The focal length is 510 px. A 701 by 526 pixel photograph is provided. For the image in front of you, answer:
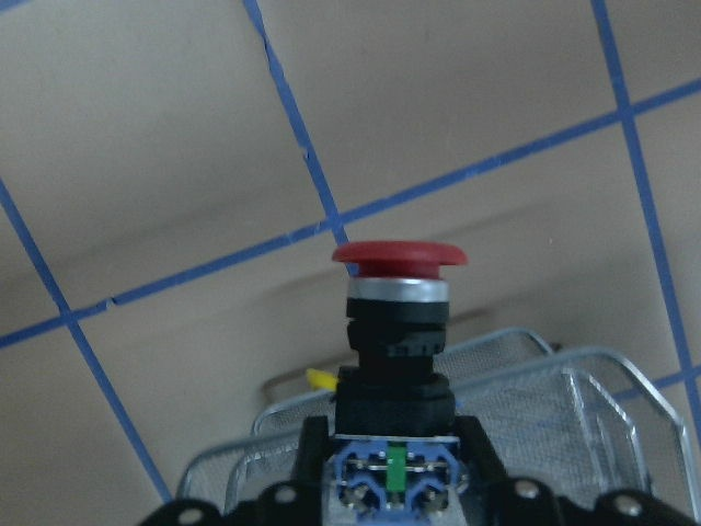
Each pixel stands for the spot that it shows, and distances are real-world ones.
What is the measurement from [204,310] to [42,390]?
0.165m

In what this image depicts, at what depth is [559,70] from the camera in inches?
14.85

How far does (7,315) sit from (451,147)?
0.392 metres

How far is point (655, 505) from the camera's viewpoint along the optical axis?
104 mm

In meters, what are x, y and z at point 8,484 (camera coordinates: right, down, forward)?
(-0.321, 0.207, 0.461)

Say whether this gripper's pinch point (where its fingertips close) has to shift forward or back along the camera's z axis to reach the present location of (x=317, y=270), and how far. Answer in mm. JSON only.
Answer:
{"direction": "forward", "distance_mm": 254}

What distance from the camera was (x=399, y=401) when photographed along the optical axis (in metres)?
0.137

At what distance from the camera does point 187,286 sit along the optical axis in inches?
16.42

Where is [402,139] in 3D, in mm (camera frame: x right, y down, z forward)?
(35, -92, 389)

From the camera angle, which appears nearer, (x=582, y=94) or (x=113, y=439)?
(x=582, y=94)

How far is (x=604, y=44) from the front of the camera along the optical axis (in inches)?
14.67

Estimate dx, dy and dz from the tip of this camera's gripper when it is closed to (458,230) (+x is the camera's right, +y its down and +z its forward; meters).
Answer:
(0.070, -0.083, 0.246)

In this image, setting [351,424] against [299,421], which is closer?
[351,424]

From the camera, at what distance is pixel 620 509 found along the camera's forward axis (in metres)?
0.103

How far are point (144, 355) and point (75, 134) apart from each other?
0.187 meters

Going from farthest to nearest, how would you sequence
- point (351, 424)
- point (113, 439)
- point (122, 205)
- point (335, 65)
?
point (113, 439) → point (122, 205) → point (335, 65) → point (351, 424)

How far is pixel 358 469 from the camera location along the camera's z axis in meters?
0.136

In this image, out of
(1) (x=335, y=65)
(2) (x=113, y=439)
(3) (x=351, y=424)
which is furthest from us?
(2) (x=113, y=439)

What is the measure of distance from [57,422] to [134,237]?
0.615 ft

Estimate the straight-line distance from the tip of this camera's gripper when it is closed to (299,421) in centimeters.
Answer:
28.5

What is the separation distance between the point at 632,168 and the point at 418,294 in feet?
1.083

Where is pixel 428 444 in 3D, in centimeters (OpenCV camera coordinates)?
(1.9, 5.0, 13.6)

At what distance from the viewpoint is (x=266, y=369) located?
43.4 centimetres

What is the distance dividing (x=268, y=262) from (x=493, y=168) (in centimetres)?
19.3

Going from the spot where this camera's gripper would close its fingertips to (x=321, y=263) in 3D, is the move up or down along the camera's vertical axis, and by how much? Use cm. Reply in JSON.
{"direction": "up", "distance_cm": 5.7}

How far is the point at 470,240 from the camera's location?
1.336ft
